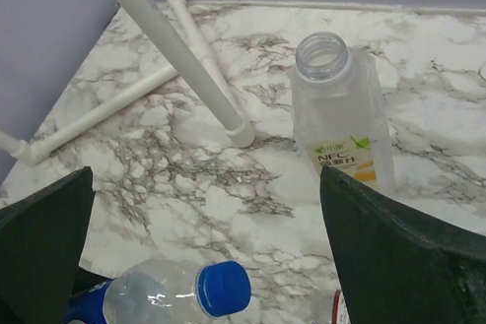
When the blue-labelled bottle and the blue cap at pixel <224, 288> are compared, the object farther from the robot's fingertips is the blue-labelled bottle.
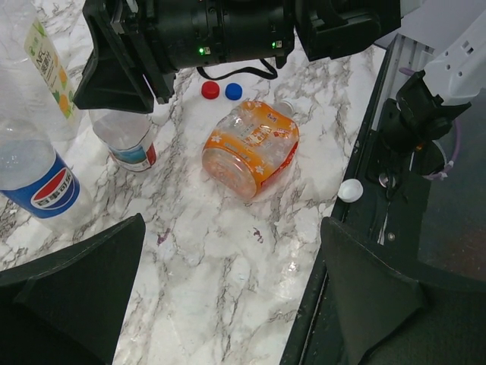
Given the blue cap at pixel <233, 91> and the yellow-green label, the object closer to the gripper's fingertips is the yellow-green label.
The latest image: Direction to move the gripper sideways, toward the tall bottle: left.
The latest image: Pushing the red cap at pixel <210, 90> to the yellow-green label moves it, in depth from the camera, closer
